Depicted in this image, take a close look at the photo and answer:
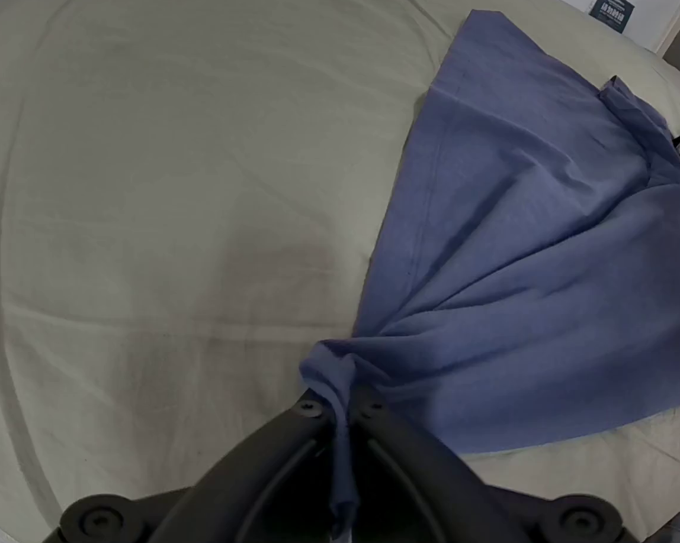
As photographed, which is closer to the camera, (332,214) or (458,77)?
(332,214)

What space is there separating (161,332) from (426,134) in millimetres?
186

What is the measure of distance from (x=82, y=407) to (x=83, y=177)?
0.124 metres

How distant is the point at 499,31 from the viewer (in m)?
0.276

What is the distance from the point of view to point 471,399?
14.4 cm

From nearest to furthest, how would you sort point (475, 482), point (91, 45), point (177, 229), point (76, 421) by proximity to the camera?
point (475, 482) → point (76, 421) → point (177, 229) → point (91, 45)

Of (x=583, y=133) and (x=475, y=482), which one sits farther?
(x=583, y=133)

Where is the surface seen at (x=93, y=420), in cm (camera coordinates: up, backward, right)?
(-6.6, -10.8, -10.2)

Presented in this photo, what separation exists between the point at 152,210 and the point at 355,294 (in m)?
0.108

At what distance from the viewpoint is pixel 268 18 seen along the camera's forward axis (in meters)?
0.237

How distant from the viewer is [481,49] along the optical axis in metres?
0.255

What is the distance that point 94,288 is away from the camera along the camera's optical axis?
12.9 cm

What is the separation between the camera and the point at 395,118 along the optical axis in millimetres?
199

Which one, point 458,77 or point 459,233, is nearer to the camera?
point 459,233

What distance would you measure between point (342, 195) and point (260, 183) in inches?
1.68

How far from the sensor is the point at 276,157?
6.78 inches

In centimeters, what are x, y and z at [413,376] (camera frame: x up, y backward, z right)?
(-4.6, -14.0, 3.2)

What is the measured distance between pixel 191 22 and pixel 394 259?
0.273 m

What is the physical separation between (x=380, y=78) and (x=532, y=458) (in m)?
0.267

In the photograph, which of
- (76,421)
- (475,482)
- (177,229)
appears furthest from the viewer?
(177,229)

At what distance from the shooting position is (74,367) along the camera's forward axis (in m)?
0.115

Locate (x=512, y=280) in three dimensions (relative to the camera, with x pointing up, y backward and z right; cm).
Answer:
(-0.6, -16.4, 9.2)

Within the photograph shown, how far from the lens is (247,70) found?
0.200 m
